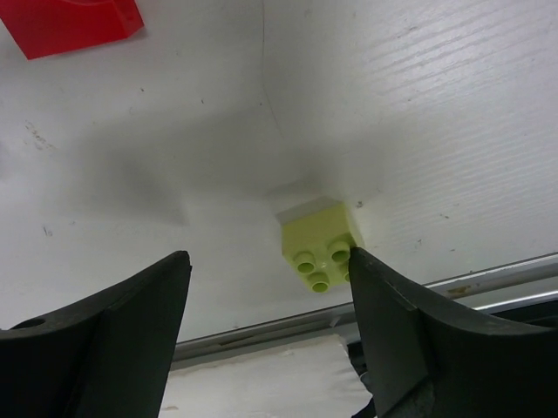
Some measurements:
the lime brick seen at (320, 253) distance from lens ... 15.2 cm
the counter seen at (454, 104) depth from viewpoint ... 12.5 cm
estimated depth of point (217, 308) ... 21.3 cm
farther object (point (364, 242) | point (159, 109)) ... point (364, 242)
